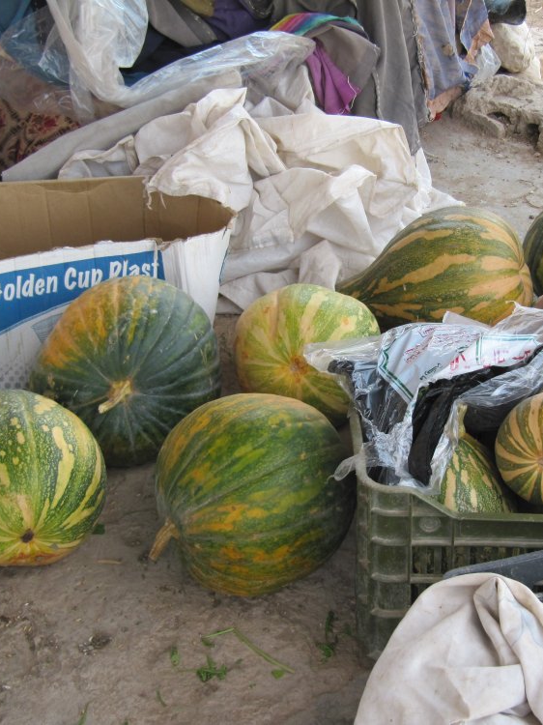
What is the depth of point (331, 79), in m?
3.848
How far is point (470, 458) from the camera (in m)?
1.902
